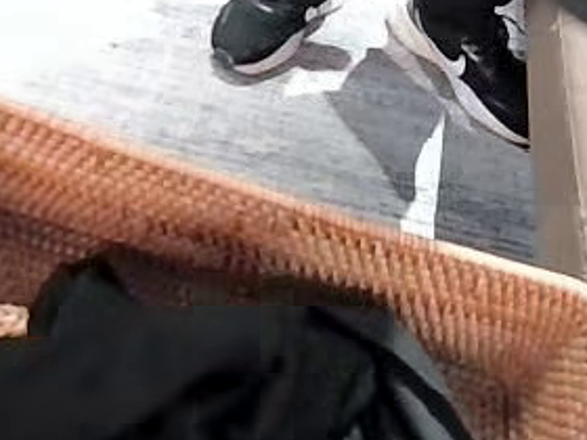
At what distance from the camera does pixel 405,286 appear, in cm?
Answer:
About 36.7 cm.
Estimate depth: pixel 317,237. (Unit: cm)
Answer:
About 35.8 cm.
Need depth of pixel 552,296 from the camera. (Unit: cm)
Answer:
About 33.6 cm.
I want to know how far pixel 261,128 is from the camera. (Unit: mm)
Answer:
About 863 mm.
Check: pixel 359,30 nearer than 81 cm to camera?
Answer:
No.
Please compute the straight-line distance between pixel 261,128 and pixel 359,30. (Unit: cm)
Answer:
About 29.4 cm.
